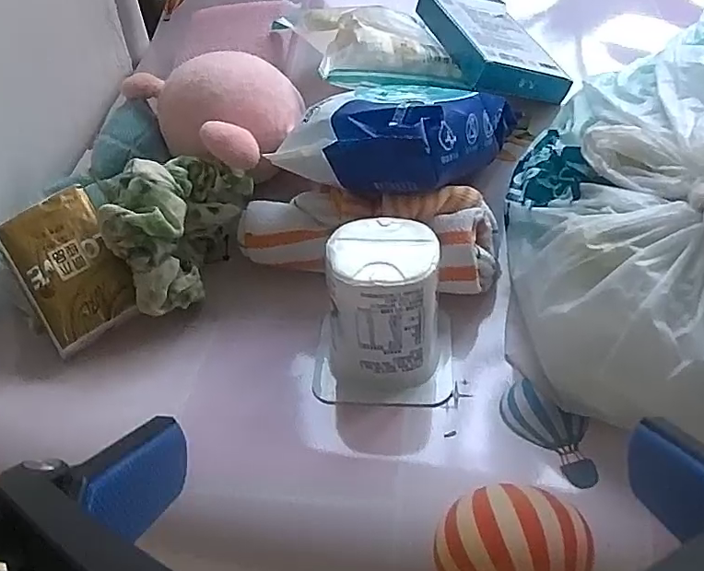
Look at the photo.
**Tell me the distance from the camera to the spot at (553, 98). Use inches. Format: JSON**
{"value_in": 15.3}

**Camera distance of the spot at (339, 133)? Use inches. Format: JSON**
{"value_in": 12.7}

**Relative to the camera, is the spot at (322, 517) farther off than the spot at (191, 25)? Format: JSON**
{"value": false}

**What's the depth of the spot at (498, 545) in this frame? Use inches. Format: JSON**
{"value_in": 9.6}

